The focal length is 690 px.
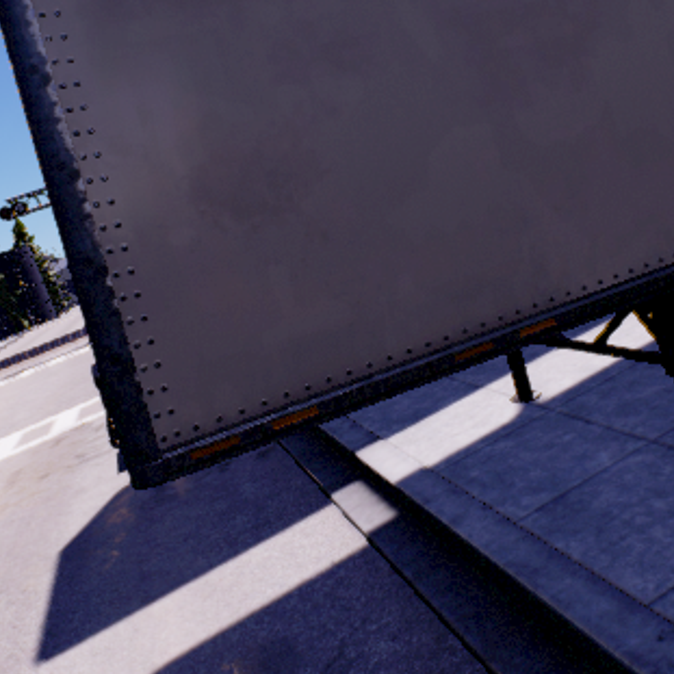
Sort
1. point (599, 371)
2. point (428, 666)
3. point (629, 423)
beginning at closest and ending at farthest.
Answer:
1. point (428, 666)
2. point (629, 423)
3. point (599, 371)

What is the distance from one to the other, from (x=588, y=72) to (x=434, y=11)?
3.55 feet

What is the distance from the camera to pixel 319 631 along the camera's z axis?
5218 mm

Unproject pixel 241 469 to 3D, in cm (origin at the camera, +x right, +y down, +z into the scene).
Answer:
(-118, 157, 906)

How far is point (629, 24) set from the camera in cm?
416

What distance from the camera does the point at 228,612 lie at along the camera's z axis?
594cm

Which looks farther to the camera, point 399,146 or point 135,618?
point 135,618

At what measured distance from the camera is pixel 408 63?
148 inches

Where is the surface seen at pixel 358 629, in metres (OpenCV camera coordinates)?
(0.15, 1.91, 5.06)

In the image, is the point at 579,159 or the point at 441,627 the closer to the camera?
the point at 579,159

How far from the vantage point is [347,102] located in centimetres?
367

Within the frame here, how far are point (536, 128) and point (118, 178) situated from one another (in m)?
2.43

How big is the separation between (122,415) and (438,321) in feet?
5.72

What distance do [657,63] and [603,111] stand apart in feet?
1.81

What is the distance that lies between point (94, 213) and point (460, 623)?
3.27m

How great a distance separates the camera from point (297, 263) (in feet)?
12.1

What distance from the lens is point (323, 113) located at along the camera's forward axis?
3639mm

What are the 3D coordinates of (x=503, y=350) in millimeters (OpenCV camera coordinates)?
(966, 48, 4069)

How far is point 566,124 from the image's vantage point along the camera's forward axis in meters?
4.08

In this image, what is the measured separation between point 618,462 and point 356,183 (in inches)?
117

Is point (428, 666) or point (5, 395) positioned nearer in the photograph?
point (428, 666)

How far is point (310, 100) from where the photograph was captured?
361cm

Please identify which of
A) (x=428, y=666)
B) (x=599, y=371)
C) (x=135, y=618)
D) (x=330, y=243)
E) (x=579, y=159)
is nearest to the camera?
(x=330, y=243)
